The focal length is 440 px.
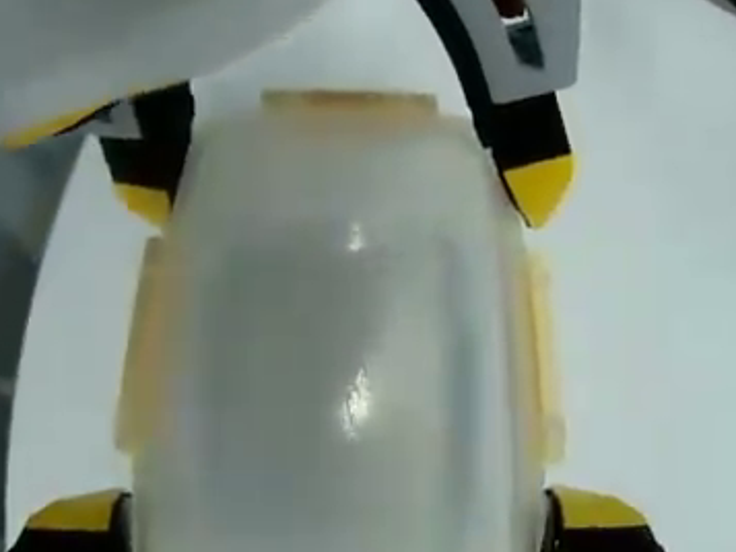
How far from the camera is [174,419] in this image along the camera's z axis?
0.291 feet

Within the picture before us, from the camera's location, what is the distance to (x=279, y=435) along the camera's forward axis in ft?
0.29

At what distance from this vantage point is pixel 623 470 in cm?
16.8

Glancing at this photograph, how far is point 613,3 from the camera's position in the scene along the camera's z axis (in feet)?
1.12

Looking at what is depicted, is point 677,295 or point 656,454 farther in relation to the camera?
point 677,295

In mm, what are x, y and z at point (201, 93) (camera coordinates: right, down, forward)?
(-101, -114, 239)

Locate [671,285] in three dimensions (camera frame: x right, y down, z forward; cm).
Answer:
(17.6, 0.4, 20.9)

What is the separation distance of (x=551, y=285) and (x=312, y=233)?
14.3cm

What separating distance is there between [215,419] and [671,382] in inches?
8.67

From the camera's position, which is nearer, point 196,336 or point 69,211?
point 196,336

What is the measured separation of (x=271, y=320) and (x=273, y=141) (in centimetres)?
5.1

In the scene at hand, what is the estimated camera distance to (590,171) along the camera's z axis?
0.770 ft

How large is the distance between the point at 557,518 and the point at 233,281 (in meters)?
0.09

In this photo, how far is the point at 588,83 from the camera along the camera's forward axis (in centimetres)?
27.1

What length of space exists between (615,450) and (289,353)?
169 millimetres

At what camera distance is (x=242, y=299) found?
99mm

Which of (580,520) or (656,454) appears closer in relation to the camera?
(580,520)

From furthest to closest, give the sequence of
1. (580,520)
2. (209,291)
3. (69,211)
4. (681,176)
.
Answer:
(681,176)
(69,211)
(209,291)
(580,520)

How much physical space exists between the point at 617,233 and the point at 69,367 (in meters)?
0.30

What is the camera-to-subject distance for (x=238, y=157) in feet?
0.37

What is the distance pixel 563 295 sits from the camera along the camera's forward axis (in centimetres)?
20.1

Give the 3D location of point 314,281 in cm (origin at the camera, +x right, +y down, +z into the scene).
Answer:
(-1.2, 0.1, 10.1)

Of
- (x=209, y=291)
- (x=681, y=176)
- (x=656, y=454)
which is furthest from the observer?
(x=681, y=176)
